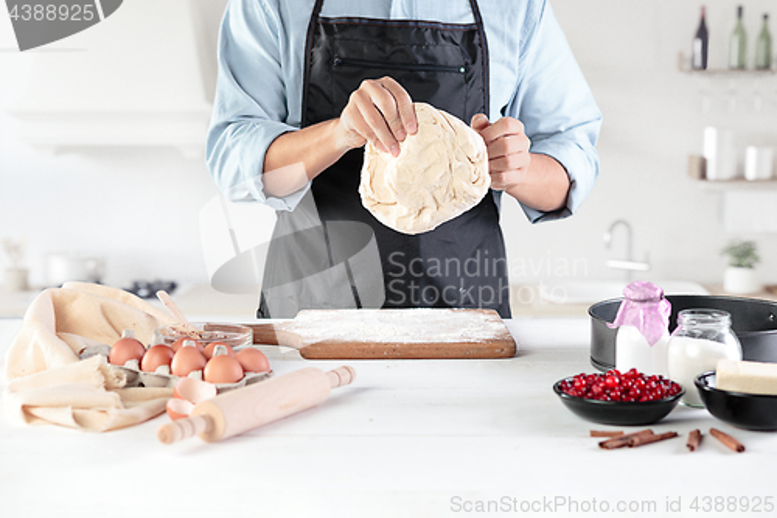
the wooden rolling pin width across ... 6 cm.
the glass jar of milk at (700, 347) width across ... 11 cm.
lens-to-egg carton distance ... 175 cm.
